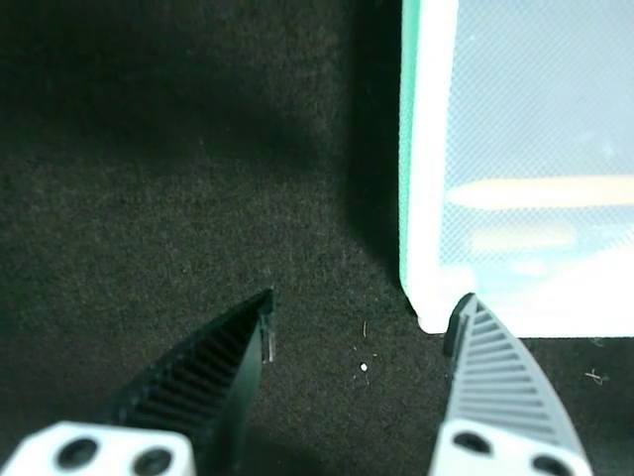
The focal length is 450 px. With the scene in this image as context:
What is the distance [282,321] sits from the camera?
0.650ft

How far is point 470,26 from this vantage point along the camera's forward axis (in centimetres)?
15.1

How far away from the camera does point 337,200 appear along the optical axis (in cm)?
17.7

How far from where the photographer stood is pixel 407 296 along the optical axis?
7.59 inches

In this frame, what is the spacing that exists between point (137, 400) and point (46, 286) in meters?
0.136

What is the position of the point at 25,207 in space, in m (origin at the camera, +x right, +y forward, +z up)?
(-0.117, 0.180, 0.011)

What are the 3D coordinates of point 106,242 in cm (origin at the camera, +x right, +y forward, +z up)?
(-8.7, 18.5, -0.3)

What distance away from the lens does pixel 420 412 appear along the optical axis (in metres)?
0.216

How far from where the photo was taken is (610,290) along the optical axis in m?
0.188

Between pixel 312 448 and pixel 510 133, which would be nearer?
pixel 510 133

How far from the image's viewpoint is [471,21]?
5.93 inches

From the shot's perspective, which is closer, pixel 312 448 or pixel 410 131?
pixel 410 131

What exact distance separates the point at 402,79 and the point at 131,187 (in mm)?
111

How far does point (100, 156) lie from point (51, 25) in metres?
0.047

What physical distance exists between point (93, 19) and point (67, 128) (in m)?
0.040

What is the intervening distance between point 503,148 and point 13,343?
0.745ft

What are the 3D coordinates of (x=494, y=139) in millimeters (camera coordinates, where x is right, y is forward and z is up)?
(66, 166, 36)

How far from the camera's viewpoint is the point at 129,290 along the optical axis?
0.193m

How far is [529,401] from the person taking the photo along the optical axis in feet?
0.282

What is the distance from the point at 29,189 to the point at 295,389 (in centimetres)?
14.2
